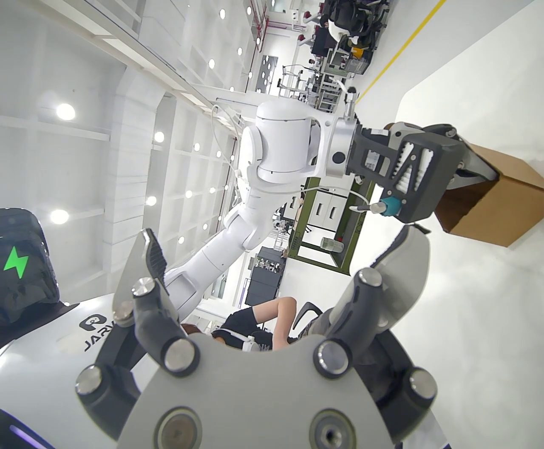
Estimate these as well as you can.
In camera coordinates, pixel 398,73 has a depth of 215.0 centimeters.
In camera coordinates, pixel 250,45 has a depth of 606.0 centimeters.
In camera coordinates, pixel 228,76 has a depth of 576.9 centimeters.
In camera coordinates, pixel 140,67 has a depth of 345.6 centimeters.
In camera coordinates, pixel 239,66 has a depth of 593.6 centimeters.
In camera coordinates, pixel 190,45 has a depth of 416.5 centimeters.
